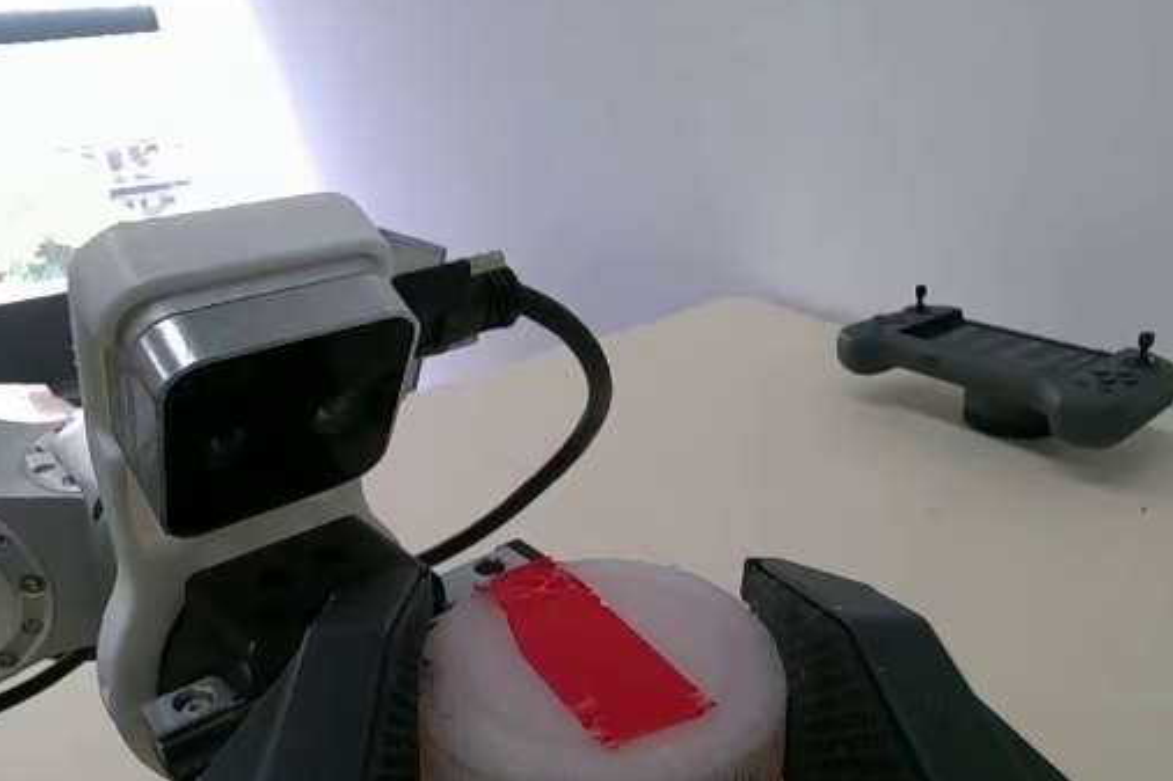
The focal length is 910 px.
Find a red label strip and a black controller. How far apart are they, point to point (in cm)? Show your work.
Red label strip: at (608, 675), depth ≈ 8.5 cm
Black controller: at (1030, 385), depth ≈ 52.2 cm
Offset across the image ≈ 30.9 cm
Depth offset = 52.2 - 8.5 = 43.7 cm
Distance = √(offset across the image² + depth offset²) = √(30.9² + 43.7²) = 53.5 cm
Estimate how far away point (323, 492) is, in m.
0.170
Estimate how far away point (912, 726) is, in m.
0.065
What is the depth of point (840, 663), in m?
0.075
